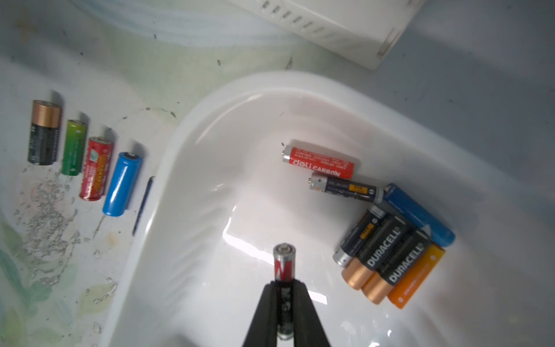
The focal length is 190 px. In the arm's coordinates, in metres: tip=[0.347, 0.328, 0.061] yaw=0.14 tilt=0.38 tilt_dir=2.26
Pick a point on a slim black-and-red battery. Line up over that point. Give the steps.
Slim black-and-red battery: at (284, 251)
Going straight down, the gripper lands at: (292, 246)
Offset right in the picture ≈ 0.003 m
Offset up in the picture ≈ 0.022 m, after correcting for the viewing angle (in raw pixels, the point is below the landing spot)
Picture right, in the arm's axes = (cos(yaw), sin(yaw)) = (cos(0.14), sin(0.14)) = (0.990, 0.140)
Picture up, in the arm's axes = (-sin(yaw), cos(yaw)) = (-0.140, 0.990)
Move = offset right * picture right + offset up * picture up = 0.003 * (0.990, 0.140) + 0.022 * (-0.140, 0.990) = (0.000, 0.022) m
Target = tip + move = (0.347, 0.328) + (0.000, 0.022) = (0.347, 0.350) m
Distance to move = sqrt(0.000^2 + 0.022^2) = 0.022 m
Lined up before the move (within 0.02 m)? 0.022 >= 0.02, so no
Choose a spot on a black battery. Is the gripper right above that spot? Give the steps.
Black battery: at (47, 111)
Going straight down, the gripper lands at: (292, 246)
Offset right in the picture ≈ -0.201 m
Offset up in the picture ≈ 0.091 m
Picture right, in the arm's axes = (cos(yaw), sin(yaw)) = (cos(0.14), sin(0.14)) = (0.990, 0.140)
Picture up, in the arm's axes = (-sin(yaw), cos(yaw)) = (-0.140, 0.990)
Move = offset right * picture right + offset up * picture up = -0.201 * (0.990, 0.140) + 0.091 * (-0.140, 0.990) = (-0.212, 0.062) m
Target = tip + move = (0.347, 0.328) + (-0.212, 0.062) = (0.135, 0.390) m
Distance to move = sqrt((-0.212)^2 + 0.062^2) = 0.221 m
Lined up (within 0.02 m)? 0.221 >= 0.02, so no
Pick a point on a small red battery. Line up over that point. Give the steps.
Small red battery: at (99, 151)
Going straight down, the gripper lands at: (292, 246)
Offset right in the picture ≈ -0.152 m
Offset up in the picture ≈ 0.061 m
Picture right, in the arm's axes = (cos(yaw), sin(yaw)) = (cos(0.14), sin(0.14)) = (0.990, 0.140)
Picture up, in the arm's axes = (-sin(yaw), cos(yaw)) = (-0.140, 0.990)
Move = offset right * picture right + offset up * picture up = -0.152 * (0.990, 0.140) + 0.061 * (-0.140, 0.990) = (-0.159, 0.039) m
Target = tip + move = (0.347, 0.328) + (-0.159, 0.039) = (0.188, 0.367) m
Distance to move = sqrt((-0.159)^2 + 0.039^2) = 0.164 m
Lined up before the move (within 0.02 m)? 0.164 >= 0.02, so no
